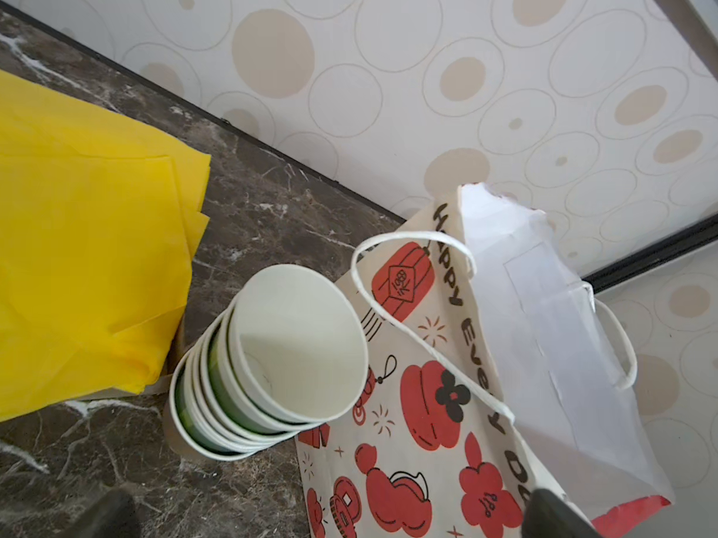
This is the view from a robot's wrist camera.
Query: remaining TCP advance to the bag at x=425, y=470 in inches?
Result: 5.1 inches
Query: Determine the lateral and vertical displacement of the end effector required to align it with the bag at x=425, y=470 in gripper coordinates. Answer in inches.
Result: right by 2.6 inches / down by 5.5 inches
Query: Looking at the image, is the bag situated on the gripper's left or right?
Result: right
